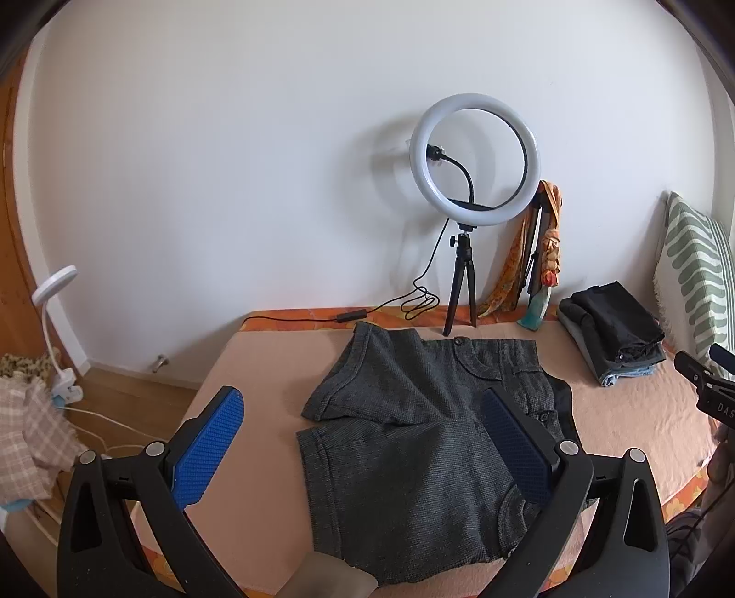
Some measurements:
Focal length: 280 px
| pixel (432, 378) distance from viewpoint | 42.8 cm |
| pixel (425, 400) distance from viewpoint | 38.6 cm |
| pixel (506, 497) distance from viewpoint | 25.0 cm |
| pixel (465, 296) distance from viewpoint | 67.0 cm |
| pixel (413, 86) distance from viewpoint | 43.0 cm |
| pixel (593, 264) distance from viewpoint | 59.2 cm |
